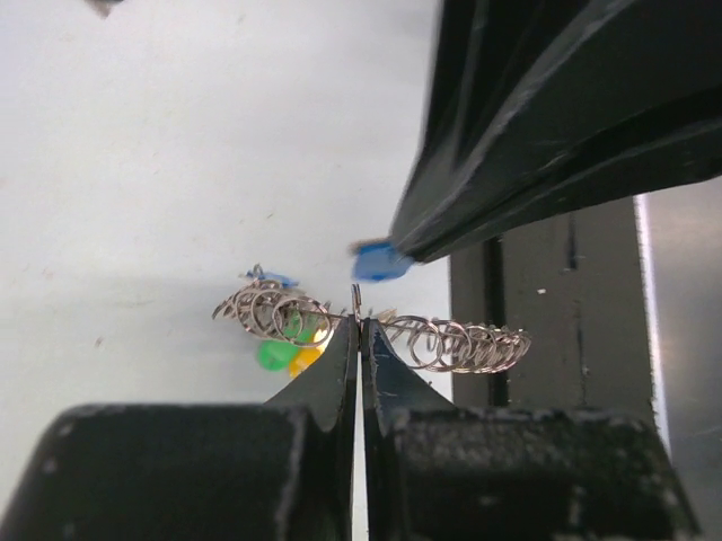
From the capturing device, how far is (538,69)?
2.77 inches

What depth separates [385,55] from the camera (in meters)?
0.35

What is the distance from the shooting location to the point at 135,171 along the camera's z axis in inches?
12.52

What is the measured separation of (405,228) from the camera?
0.12 metres

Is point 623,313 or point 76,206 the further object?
point 623,313

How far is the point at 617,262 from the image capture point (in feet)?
1.13

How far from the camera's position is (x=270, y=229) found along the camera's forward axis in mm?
322

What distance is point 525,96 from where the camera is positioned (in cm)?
7.4

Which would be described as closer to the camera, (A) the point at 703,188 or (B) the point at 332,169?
(B) the point at 332,169

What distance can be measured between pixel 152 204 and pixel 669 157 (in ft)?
1.04

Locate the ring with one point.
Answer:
[457,342]

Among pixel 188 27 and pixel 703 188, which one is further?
pixel 703 188

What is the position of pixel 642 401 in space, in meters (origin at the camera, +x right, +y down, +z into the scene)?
(0.209, 0.096, 0.329)

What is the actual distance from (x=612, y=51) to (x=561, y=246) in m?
0.30

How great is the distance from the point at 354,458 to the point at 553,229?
312 millimetres

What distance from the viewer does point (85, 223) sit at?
0.31 m

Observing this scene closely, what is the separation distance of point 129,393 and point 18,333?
0.279 feet

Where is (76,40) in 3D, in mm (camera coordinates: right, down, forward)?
(-217, -176, 328)
